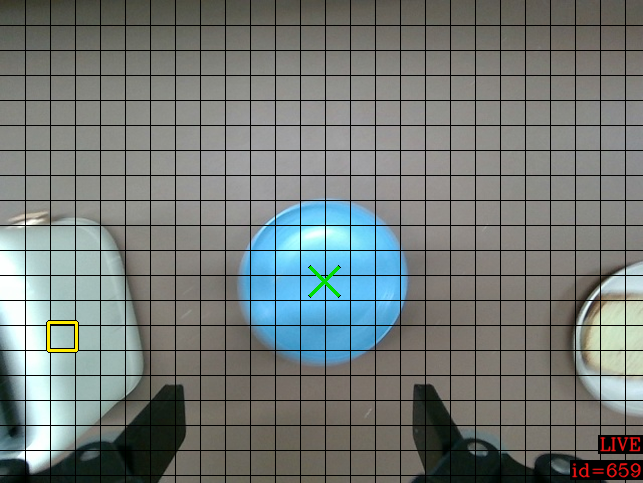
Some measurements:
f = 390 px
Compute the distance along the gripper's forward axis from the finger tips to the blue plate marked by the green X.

around 32.2 centimetres

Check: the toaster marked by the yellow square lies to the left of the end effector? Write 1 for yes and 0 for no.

1

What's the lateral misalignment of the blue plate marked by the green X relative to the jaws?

right 0.9 centimetres

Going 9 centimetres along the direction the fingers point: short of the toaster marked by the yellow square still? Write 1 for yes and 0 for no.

1

